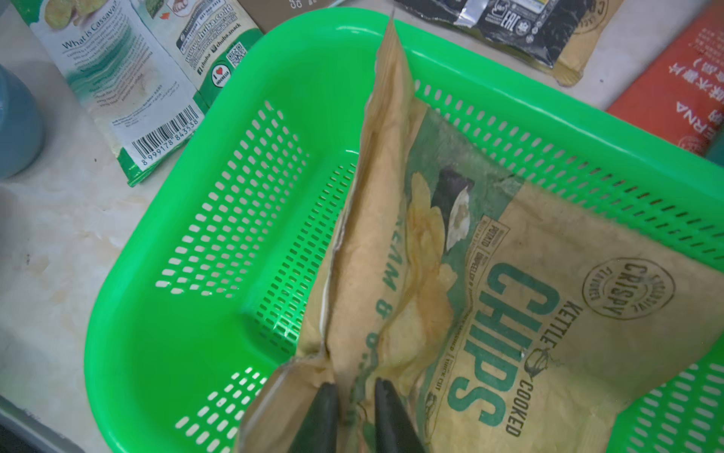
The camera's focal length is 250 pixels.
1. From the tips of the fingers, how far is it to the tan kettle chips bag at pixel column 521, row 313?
15.1 cm
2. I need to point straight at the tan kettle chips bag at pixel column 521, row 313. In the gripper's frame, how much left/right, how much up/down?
12.0 cm right, 4.0 cm down
